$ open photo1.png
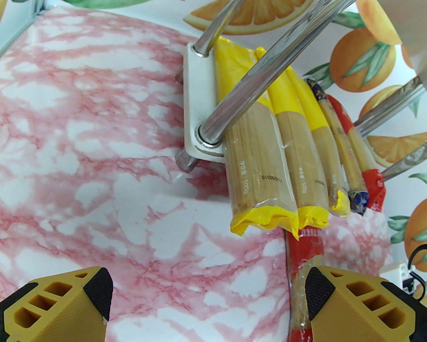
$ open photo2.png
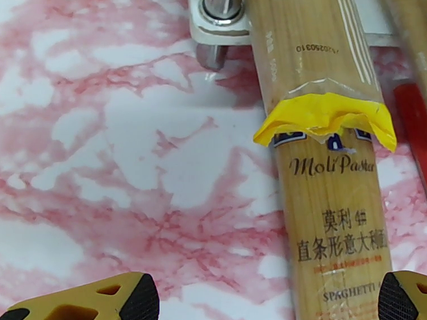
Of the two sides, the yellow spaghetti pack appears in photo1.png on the right.
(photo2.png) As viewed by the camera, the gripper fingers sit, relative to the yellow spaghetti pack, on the left.
